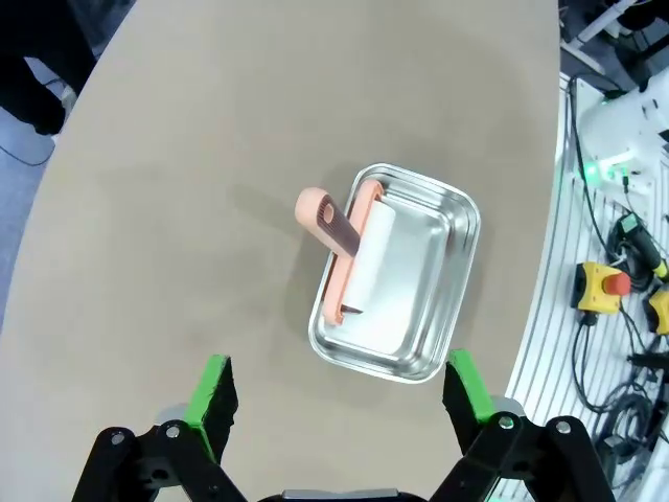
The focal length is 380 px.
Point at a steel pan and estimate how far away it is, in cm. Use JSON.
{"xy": [401, 304], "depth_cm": 38.2}
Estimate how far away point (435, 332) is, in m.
0.355
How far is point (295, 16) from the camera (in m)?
0.401
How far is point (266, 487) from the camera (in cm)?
34.9
